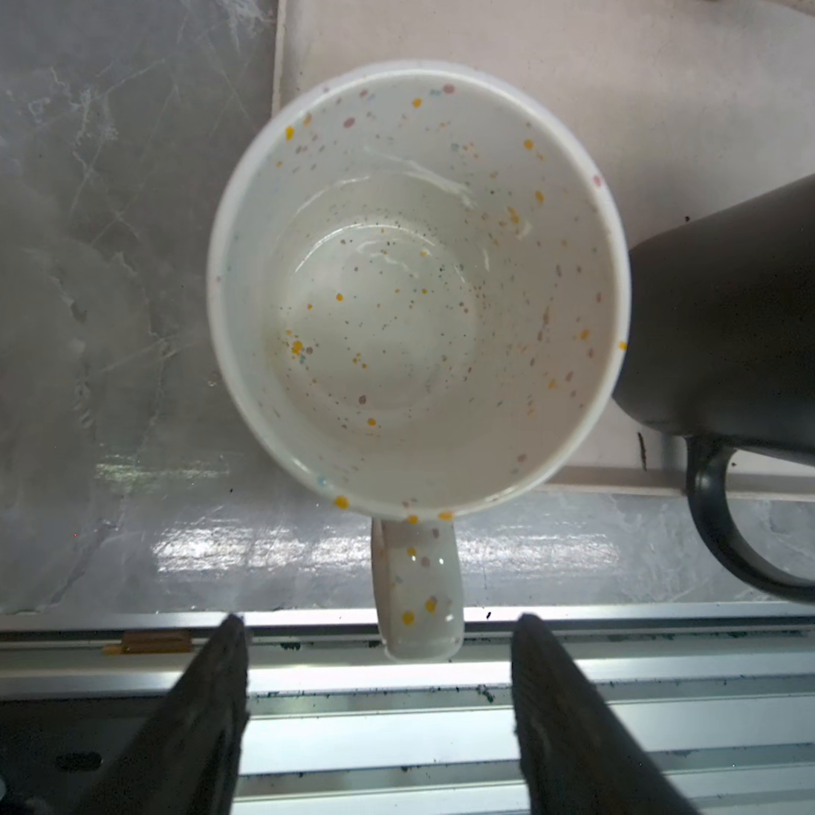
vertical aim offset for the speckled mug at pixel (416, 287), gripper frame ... Up by 2.5 centimetres
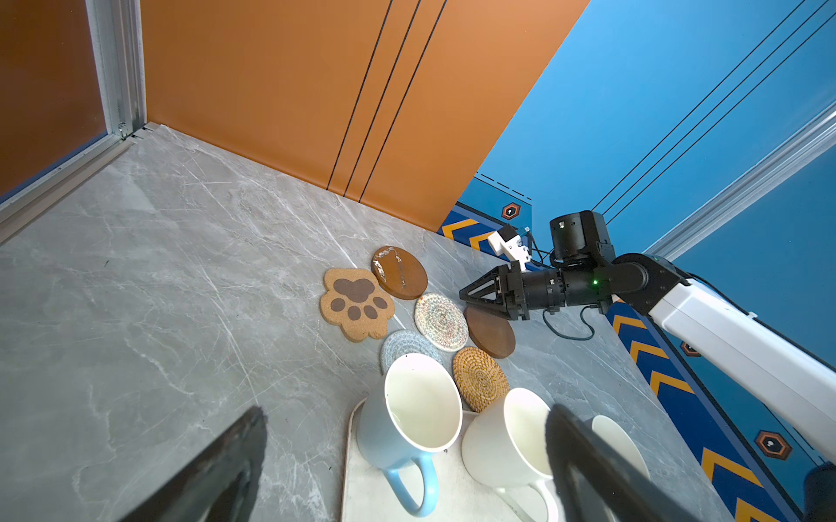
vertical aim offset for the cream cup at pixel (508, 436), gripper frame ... Down by 19.4 centimetres
